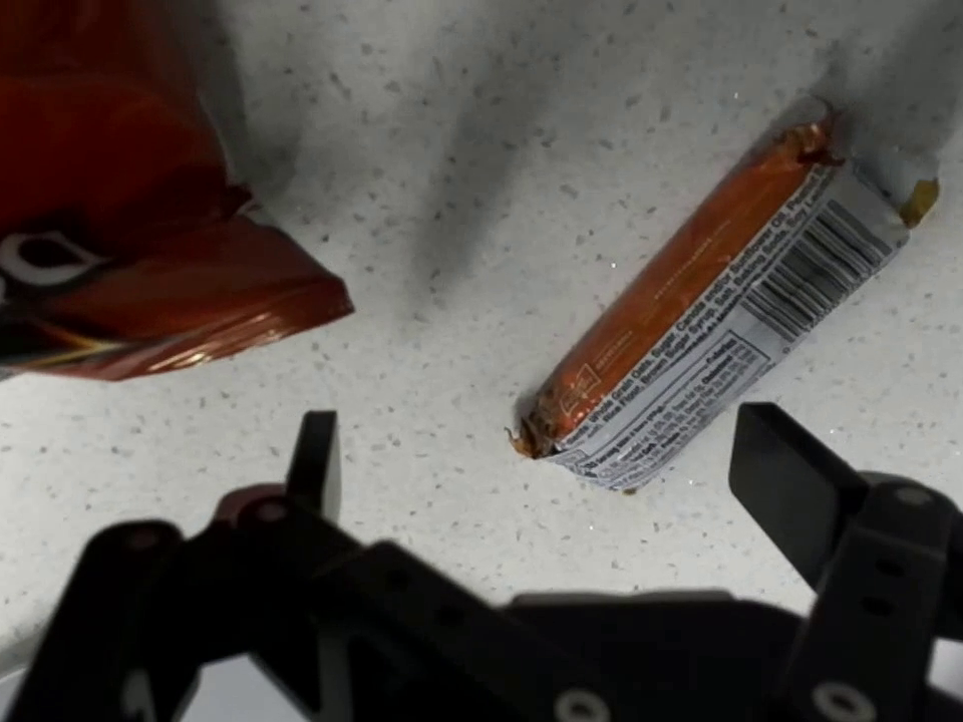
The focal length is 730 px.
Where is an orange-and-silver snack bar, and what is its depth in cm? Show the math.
Pixel: (702, 320)
Edges: (665, 245), (783, 358)
Size in pixels = sqrt((783 - 665)^2 + (358 - 245)^2) = 163 px
True size: about 4.2 cm
Depth = focal length * true size / size in pixels = 730 * 4.2 / 163 = 18.8 cm
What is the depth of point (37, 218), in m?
0.14
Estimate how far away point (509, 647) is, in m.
0.08
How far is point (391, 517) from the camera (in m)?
0.24
